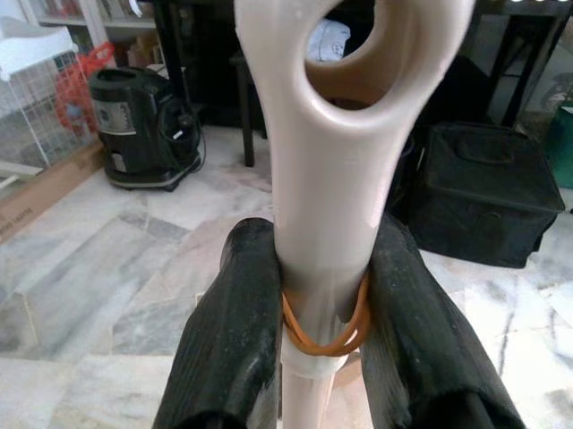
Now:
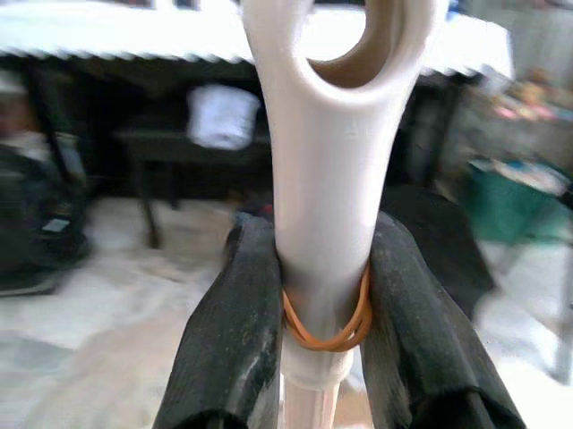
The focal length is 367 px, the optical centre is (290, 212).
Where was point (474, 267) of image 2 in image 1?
[543, 191]
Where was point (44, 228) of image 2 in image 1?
[172, 137]
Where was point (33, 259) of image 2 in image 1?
[162, 159]
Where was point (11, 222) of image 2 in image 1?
[150, 126]
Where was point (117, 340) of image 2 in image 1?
[222, 227]
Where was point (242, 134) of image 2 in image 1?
[337, 61]
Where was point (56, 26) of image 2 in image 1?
out of view
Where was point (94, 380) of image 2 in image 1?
[206, 251]
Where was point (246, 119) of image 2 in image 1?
[342, 48]
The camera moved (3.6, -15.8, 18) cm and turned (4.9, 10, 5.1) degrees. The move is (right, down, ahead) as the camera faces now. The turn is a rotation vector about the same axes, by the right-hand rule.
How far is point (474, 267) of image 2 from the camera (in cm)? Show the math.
Same point in image 1: (543, 191)
Lens distortion: small
Corrected for the turn = (543, 191) rotated by (-4.9, -10, -5.1) degrees = (456, 205)
Disparity in y = 205 − 267 = -62 px
Pixels from centre = 205 − 212 = -7 px
Depth = (focal length × move down − pixels from centre × move ahead) / disparity = (367 × (-15.8) − (-7) × 18) / (-62) = (-5798.6 − (-126)) / (-62) = -5672.6 / (-62) = 91.5 cm
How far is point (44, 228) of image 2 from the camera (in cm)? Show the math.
Same point in image 1: (172, 137)
Lens distortion: small
Corrected for the turn = (172, 137) rotated by (-4.9, -10, -5.1) degrees = (93, 179)
Disparity in x = 93 − 44 = 49 px
Pixels from centre = 93 − 290 = -197 px
Depth = (focal length × move right − pixels from centre × move ahead) / disparity = (367 × 3.6 − (-197) × 18) / 49 = (1321.2 − (-3546)) / 49 = 4867.2 / 49 = 99.3 cm
